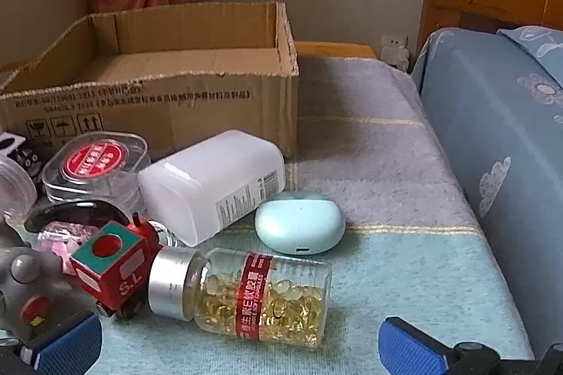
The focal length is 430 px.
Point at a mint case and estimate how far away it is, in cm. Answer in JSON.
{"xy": [300, 224], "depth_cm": 27.3}
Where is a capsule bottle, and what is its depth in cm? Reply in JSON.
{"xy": [251, 296], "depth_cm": 20.9}
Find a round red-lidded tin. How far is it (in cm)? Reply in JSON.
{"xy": [95, 166], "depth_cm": 29.5}
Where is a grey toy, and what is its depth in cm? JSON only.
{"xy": [19, 290], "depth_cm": 22.0}
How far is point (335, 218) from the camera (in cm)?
27.7
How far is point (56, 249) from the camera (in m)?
0.252
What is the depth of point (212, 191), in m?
0.268
